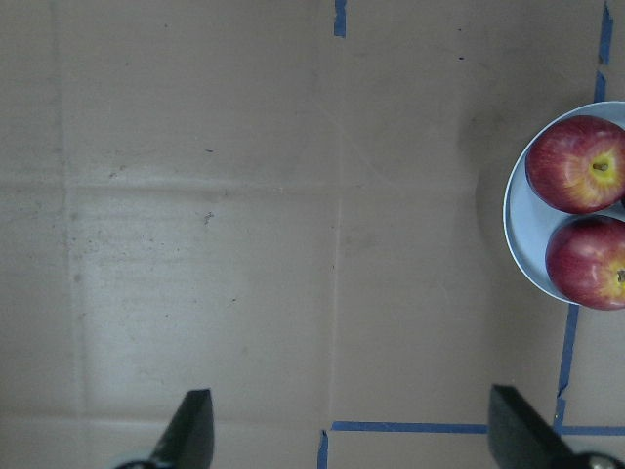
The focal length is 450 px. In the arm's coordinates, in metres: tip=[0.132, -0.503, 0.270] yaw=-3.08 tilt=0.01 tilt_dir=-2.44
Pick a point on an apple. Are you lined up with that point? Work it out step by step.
Apple: pixel (576, 160)
Going straight down, the gripper lands at: (326, 270)
Gap right in the image ≈ 0.190 m
Gap up in the image ≈ 0.092 m
Image right, in the arm's axes = (cos(yaw), sin(yaw)) = (cos(-3.08), sin(-3.08)) = (-0.998, -0.062)
Image up, in the arm's axes = (-sin(yaw), cos(yaw)) = (0.062, -0.998)
Move = gap right · image right + gap up · image up = 0.190 · (-0.998, -0.062) + 0.092 · (0.062, -0.998) = (-0.184, -0.104) m
Goal = tip + move = (0.132, -0.503) + (-0.184, -0.104) = (-0.052, -0.607) m
Length of the move = √((-0.184)² + (-0.104)²) = 0.211 m
Lined up (within 0.02 m)? 0.211 ≥ 0.02, so no
